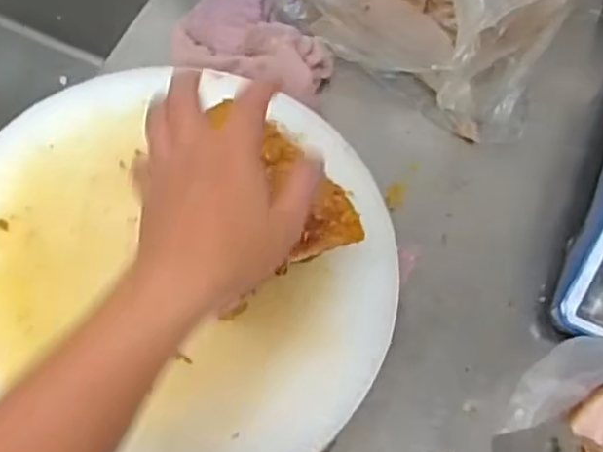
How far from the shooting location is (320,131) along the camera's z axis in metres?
0.568

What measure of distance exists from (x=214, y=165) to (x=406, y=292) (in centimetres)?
29.9

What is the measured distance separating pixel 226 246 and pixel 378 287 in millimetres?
198

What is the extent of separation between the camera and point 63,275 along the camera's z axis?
50.0cm

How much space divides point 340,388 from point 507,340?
0.611ft

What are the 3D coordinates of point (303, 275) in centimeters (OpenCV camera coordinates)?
(0.1, 3.7, 50.7)

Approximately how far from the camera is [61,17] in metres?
1.263

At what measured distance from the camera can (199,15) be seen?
0.699 meters

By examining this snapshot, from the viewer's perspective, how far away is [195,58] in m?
0.680

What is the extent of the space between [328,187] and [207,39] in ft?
0.903

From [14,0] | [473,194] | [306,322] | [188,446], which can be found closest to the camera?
[188,446]

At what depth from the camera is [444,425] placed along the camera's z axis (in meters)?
0.558

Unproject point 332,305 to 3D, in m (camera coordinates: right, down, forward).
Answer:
(0.022, 0.058, 0.499)

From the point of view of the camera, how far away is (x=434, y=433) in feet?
1.820

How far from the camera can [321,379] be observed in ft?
1.577

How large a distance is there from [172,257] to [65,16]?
3.621ft

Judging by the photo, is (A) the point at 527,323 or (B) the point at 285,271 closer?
(B) the point at 285,271

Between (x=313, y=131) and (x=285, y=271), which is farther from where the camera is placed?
(x=313, y=131)

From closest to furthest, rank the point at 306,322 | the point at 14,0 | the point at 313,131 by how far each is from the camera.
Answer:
the point at 306,322 → the point at 313,131 → the point at 14,0

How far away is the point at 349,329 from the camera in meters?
0.493

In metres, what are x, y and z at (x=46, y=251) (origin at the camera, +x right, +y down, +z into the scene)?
(-0.198, 0.020, 0.504)

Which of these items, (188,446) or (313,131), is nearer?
(188,446)

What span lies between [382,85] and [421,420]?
328 millimetres
